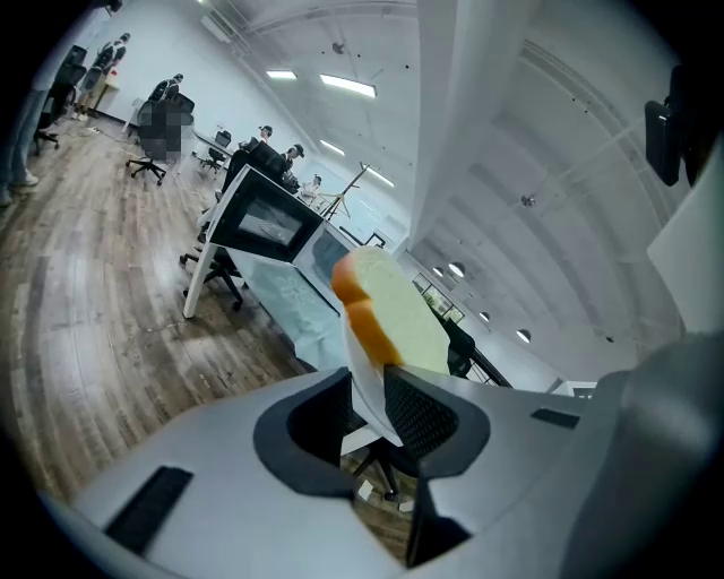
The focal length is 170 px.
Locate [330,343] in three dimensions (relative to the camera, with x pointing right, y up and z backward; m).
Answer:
(-0.101, -0.174, -0.487)

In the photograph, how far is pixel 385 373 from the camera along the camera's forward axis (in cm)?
10.3

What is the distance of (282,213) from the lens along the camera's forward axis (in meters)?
0.498

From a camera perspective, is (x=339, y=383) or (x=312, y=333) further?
(x=312, y=333)

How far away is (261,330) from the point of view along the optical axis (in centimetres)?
116.7

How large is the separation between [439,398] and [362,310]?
0.065 m

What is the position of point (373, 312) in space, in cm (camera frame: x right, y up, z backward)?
(0.6, -1.8, -10.7)

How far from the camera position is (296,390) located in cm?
7.2

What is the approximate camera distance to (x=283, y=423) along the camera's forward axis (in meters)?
0.048

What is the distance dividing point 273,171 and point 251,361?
135.7cm

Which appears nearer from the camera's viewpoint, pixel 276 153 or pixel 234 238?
pixel 234 238

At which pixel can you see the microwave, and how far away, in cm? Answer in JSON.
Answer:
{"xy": [266, 221], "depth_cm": 47.4}

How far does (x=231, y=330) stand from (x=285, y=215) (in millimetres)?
950

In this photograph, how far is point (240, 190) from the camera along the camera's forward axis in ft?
1.128

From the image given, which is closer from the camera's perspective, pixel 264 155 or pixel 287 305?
pixel 287 305

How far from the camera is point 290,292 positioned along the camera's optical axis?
1.782 ft

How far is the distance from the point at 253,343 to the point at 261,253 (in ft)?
2.699

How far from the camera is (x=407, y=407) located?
3.26 inches
